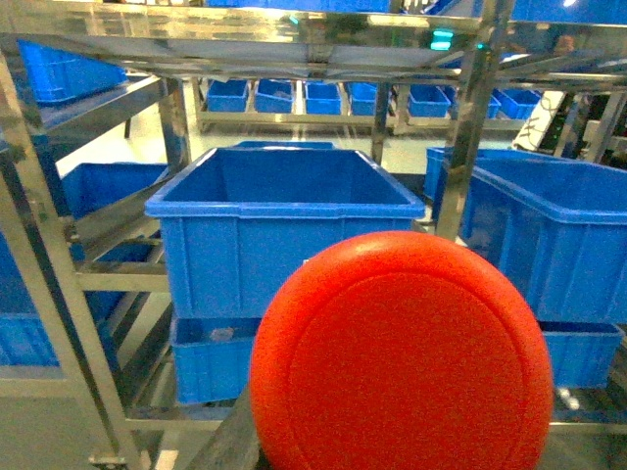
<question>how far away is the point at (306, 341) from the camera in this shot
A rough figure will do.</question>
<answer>0.07 metres.</answer>
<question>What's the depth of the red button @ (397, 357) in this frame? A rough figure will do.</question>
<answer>0.07 metres.</answer>
